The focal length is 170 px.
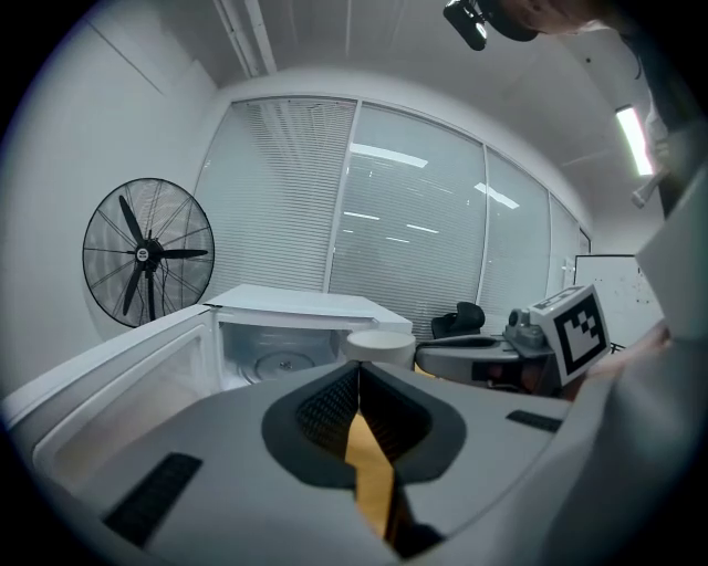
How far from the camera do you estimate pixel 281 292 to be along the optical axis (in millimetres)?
484

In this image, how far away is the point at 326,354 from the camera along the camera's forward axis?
53.4 centimetres

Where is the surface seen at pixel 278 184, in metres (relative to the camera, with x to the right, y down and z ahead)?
(-0.488, -0.620, 0.907)

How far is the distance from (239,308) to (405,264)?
925 millimetres

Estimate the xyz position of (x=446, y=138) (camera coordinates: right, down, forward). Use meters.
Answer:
(0.716, -1.140, 0.982)

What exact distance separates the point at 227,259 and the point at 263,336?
71.4cm

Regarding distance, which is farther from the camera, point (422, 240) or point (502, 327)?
point (502, 327)

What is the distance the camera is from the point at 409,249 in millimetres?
1013

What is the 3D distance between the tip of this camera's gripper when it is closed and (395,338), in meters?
0.07

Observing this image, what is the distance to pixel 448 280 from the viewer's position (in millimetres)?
1055

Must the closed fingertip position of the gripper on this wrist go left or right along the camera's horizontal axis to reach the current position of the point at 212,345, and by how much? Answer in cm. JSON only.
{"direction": "left", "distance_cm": 27.9}

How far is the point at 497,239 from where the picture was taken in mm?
1076

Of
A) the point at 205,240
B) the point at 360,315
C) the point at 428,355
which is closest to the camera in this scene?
the point at 428,355

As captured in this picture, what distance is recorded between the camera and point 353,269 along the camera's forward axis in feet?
3.25

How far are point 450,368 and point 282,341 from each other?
53.8cm

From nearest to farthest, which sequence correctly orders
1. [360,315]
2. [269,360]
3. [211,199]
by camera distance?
[360,315], [269,360], [211,199]

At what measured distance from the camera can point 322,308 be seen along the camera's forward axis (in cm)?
37.4

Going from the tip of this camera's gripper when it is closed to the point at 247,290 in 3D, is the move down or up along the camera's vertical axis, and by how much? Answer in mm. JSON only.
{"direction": "up", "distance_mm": 31}

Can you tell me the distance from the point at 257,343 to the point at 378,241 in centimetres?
82.1

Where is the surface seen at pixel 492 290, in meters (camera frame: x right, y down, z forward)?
(1.079, 0.063, 1.101)

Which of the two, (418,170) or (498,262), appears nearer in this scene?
(418,170)

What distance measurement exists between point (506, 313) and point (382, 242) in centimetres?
124.5

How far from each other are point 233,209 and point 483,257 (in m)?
1.78

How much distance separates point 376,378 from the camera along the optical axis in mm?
87

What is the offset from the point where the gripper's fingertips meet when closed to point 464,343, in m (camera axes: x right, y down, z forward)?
(0.118, 0.018, 0.059)

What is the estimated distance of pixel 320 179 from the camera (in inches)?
36.67
